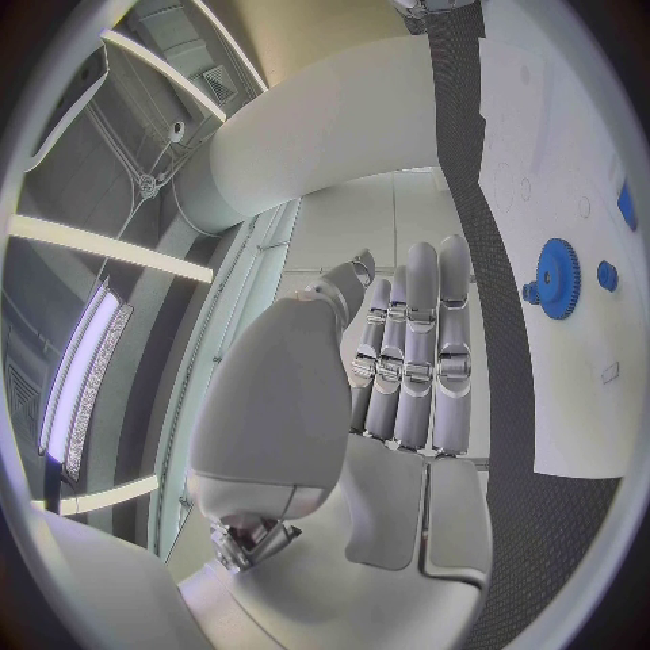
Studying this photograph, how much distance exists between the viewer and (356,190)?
1719 mm

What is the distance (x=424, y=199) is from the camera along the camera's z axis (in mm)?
1394

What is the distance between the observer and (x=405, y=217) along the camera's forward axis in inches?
54.85

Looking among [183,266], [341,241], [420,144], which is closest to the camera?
[420,144]

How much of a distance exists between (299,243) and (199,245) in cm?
117.6

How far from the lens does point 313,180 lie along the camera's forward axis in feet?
3.920

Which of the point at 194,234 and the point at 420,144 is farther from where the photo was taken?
the point at 194,234

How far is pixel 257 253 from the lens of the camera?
1.988 meters

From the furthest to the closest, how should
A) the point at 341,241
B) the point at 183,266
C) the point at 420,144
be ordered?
the point at 341,241
the point at 183,266
the point at 420,144

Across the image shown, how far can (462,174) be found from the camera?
31.9 cm

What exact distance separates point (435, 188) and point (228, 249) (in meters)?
2.095

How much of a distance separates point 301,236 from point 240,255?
2.238 ft

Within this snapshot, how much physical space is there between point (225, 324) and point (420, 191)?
2172mm

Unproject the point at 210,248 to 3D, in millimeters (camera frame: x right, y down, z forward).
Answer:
(-1355, -732, 1821)

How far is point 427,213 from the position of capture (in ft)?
4.389

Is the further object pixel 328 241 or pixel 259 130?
pixel 328 241

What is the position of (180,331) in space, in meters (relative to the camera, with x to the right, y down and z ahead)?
(-1.449, 0.029, 1.490)

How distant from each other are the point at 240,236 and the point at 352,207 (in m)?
1.197

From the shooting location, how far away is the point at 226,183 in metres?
1.218

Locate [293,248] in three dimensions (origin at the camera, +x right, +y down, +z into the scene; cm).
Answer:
(-33.5, -61.5, 172.1)

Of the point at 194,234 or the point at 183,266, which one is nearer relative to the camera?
the point at 183,266

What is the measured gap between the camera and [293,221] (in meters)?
1.949

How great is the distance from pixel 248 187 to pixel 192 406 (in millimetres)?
1635
